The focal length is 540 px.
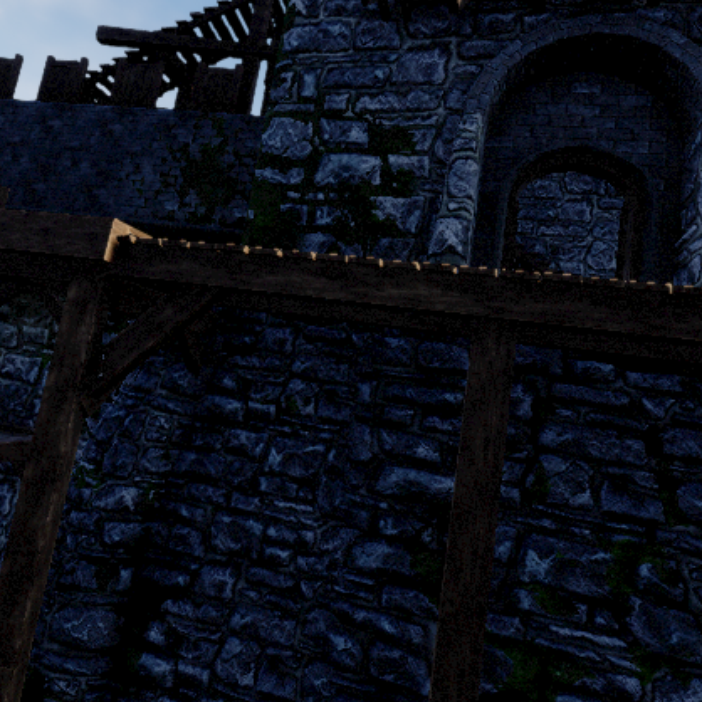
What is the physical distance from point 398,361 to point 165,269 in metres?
3.17

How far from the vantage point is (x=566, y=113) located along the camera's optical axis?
26.2 feet

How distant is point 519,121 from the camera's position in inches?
320

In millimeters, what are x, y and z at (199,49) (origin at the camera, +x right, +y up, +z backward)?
(-3716, 7440, -12491)

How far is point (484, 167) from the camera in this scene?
8176 millimetres

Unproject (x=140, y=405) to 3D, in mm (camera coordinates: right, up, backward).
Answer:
(-2808, -682, -7265)

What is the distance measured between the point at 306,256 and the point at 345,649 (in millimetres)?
4387

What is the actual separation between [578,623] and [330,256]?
4670 mm

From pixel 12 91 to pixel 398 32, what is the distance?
34.9ft

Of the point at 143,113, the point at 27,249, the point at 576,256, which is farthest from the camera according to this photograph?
the point at 576,256

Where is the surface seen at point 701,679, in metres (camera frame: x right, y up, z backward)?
(3.45, -3.18, -5.65)

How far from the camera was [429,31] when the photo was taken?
25.5 feet

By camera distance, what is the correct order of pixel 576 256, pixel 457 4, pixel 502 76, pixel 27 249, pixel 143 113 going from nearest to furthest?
pixel 27 249 → pixel 457 4 → pixel 502 76 → pixel 143 113 → pixel 576 256

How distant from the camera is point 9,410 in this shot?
454 inches

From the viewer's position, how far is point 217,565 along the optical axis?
681cm

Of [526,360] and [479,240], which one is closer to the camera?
[526,360]

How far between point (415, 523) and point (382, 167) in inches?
193

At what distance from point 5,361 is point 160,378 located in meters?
6.53

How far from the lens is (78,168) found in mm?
11238

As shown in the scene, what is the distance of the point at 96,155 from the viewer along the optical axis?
1120 centimetres

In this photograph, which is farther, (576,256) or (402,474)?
(576,256)

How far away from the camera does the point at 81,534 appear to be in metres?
6.83

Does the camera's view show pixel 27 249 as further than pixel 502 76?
No
